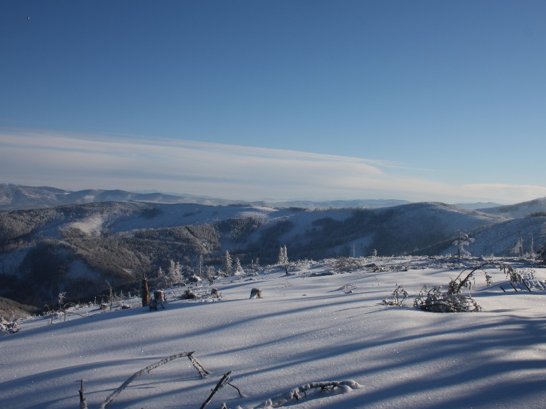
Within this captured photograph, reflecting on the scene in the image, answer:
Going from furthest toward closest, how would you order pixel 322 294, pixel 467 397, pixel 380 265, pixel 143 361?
1. pixel 380 265
2. pixel 322 294
3. pixel 143 361
4. pixel 467 397

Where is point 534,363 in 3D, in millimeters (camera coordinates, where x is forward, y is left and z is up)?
(3072, -2307, -1406)

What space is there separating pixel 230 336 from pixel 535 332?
3.50m

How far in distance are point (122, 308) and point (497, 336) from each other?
711cm

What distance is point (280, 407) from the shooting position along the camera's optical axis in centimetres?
250

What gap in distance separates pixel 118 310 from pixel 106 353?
3871 mm

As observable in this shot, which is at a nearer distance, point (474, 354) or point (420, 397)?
point (420, 397)

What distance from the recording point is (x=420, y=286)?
837 centimetres

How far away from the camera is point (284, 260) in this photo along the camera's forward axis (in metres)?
31.5

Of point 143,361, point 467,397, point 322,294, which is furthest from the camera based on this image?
point 322,294

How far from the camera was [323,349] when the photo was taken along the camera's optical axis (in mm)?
3669

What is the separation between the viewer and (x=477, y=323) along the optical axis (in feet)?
14.0

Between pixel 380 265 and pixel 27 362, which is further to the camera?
pixel 380 265

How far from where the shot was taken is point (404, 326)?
4.27m

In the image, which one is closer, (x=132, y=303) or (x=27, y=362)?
(x=27, y=362)

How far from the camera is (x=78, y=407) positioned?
8.78 ft

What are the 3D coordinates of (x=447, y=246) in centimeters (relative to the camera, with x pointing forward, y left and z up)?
(7785, -3915, -954)

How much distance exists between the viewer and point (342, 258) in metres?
19.8

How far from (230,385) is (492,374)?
210cm

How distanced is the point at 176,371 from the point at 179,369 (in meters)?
0.05

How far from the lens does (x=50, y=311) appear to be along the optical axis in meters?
9.69

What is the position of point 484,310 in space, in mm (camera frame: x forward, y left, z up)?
(5082, -3084, -1544)

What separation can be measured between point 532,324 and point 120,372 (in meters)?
4.59
